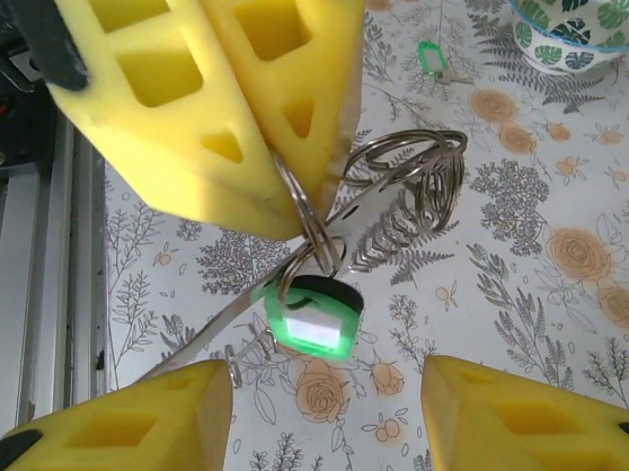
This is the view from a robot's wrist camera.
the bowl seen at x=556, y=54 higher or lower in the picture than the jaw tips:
higher
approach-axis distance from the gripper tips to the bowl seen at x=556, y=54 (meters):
0.314
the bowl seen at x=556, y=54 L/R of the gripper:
right
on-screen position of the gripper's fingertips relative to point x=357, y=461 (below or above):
above
